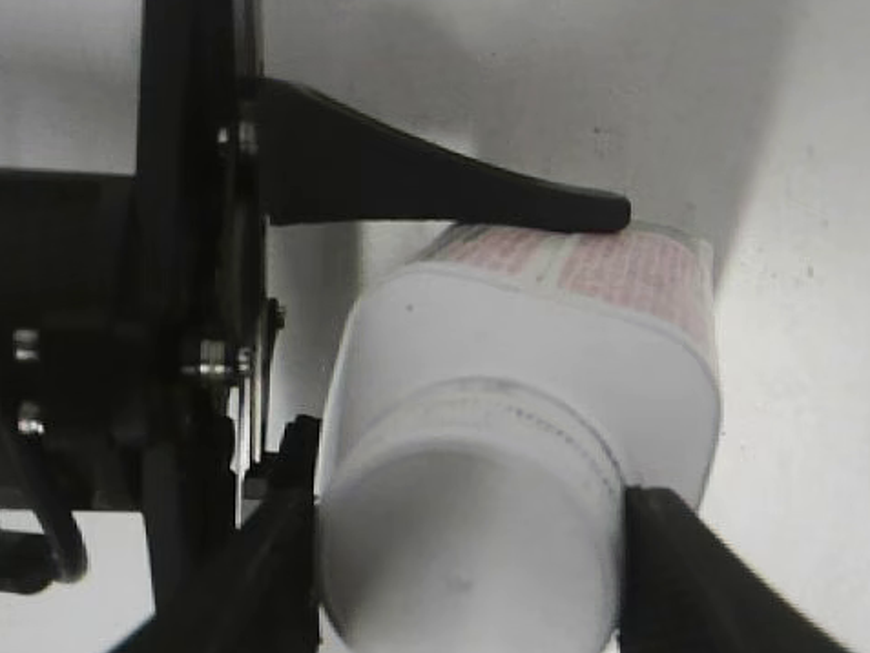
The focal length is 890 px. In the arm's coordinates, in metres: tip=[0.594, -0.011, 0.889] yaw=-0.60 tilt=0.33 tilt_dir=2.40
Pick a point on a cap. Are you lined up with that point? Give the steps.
Cap: pixel (464, 566)
Going straight down, the gripper lands at: (473, 557)
Gap right in the picture ≈ 0.002 m
Gap up in the picture ≈ 0.005 m
Picture right, in the arm's axes = (cos(yaw), sin(yaw)) = (cos(-0.60), sin(-0.60)) = (0.825, -0.565)
Picture up, in the arm's axes = (-sin(yaw), cos(yaw)) = (0.565, 0.825)
Move = gap right × picture right + gap up × picture up = 0.002 × (0.825, -0.565) + 0.005 × (0.565, 0.825) = (0.004, 0.003) m
Target = tip + move = (0.594, -0.011) + (0.004, 0.003) = (0.598, -0.008) m
Length of the move = √(0.004² + 0.003²) = 0.005 m
Lined up (within 0.02 m)? 0.005 < 0.02, so yes
